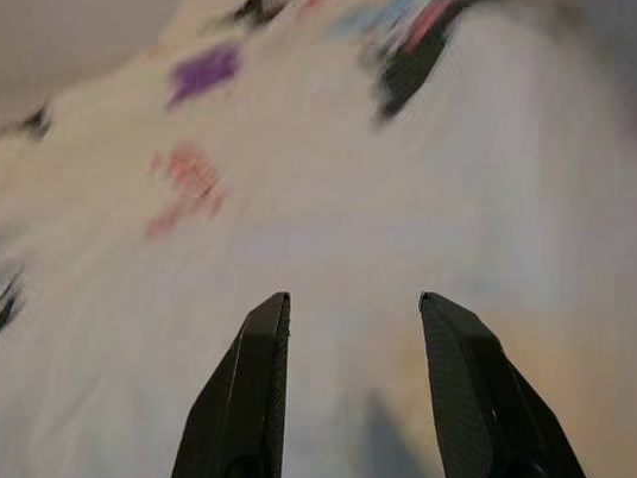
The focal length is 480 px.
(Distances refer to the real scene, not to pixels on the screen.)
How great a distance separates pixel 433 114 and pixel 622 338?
0.154 m

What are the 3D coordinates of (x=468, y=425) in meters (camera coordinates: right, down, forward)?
(0.025, 0.031, 0.080)

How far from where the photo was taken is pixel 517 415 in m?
0.074

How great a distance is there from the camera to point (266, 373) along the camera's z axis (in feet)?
0.263

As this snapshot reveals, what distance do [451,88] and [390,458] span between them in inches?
7.83

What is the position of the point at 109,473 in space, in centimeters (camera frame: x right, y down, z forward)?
(-7.8, 8.7, 17.6)

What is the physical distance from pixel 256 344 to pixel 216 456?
23mm

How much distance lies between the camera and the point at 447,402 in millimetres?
91

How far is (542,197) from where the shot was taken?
6.96 inches

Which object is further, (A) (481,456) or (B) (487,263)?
(B) (487,263)

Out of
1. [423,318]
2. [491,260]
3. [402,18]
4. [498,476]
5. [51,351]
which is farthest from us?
[402,18]

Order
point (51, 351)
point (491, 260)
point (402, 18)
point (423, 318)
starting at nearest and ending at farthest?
point (423, 318) → point (491, 260) → point (51, 351) → point (402, 18)

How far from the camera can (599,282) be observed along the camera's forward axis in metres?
0.150

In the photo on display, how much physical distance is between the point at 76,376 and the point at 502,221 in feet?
0.619

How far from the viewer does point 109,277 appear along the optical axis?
0.825 ft

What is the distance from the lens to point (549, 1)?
29.5 cm

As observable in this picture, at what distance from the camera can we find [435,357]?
0.330ft

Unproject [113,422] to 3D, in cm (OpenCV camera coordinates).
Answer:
(-8.0, 7.2, 18.6)

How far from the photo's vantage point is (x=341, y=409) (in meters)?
0.153

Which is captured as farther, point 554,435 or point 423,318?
point 423,318

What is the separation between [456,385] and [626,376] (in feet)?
0.255

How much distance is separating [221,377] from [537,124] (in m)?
0.180
